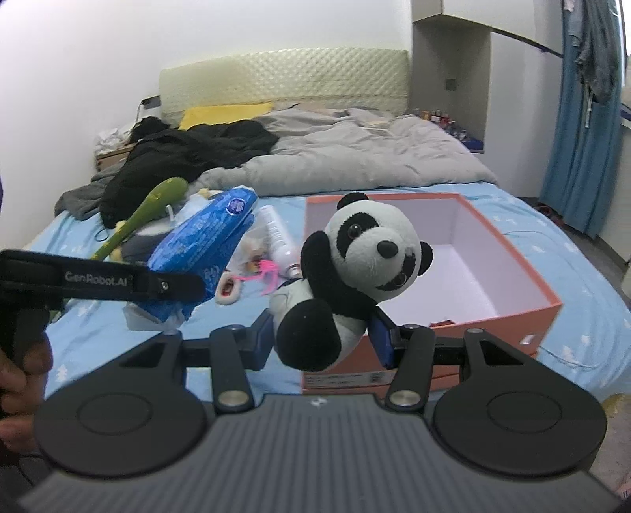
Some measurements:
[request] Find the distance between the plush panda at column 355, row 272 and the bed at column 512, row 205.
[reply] The straight-line distance between the plush panda at column 355, row 272 and the bed at column 512, row 205 is 84.0 cm.
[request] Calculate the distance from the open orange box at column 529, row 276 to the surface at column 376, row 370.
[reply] The distance separating the open orange box at column 529, row 276 and the surface at column 376, row 370 is roughly 23.7 cm.
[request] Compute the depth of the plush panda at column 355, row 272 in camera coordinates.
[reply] The image puts the plush panda at column 355, row 272 at a depth of 12.0 cm.
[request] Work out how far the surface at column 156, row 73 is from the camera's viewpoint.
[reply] From where the picture was taken, the surface at column 156, row 73 is about 166.6 cm away.
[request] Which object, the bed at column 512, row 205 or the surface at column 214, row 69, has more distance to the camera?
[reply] Comparing the bed at column 512, row 205 with the surface at column 214, row 69, the object at greater depth is the surface at column 214, row 69.
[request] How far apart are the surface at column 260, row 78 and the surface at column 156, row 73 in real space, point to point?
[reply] The Euclidean distance from the surface at column 260, row 78 to the surface at column 156, row 73 measures 83.4 cm.
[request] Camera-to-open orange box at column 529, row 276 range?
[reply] In camera coordinates, the open orange box at column 529, row 276 has a depth of 31.2 cm.
